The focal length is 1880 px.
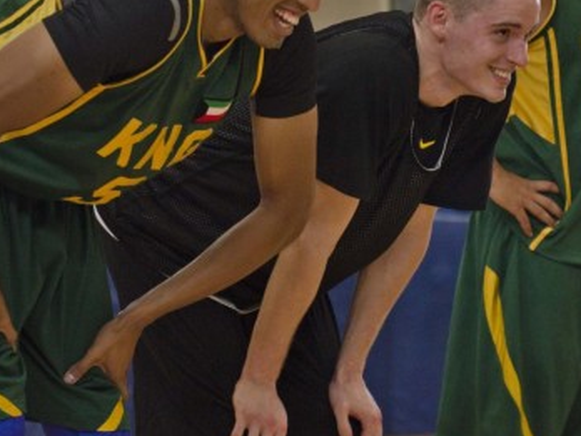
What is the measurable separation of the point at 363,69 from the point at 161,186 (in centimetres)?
43

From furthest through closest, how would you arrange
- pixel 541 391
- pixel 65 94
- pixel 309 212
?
pixel 541 391 > pixel 309 212 > pixel 65 94

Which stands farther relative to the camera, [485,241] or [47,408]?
[485,241]

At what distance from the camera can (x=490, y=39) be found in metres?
3.42

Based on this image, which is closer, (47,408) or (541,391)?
(47,408)

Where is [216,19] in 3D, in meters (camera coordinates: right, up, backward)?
(-0.11, 0.30, -2.83)

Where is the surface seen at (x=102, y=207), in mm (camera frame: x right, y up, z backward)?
(-344, 19, -3454)

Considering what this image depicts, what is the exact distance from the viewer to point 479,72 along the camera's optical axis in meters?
3.43

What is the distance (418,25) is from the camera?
11.6 feet

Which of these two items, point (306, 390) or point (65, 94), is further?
point (306, 390)

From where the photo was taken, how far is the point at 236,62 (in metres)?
2.91

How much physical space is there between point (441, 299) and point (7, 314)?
7229 mm

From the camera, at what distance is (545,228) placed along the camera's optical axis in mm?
4231

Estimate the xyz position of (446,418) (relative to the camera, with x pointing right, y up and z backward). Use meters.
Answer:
(0.36, -0.47, -4.37)

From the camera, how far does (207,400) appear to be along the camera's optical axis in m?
3.45

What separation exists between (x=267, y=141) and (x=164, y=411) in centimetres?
70

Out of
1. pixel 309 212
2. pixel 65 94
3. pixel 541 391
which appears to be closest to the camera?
pixel 65 94

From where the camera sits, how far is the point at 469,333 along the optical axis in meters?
4.40

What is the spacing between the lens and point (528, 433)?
4.21 m

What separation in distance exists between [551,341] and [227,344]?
1.04 metres

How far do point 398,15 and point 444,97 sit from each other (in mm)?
193

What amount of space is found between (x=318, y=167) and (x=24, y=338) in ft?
1.99

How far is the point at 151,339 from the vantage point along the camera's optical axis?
3.50 m
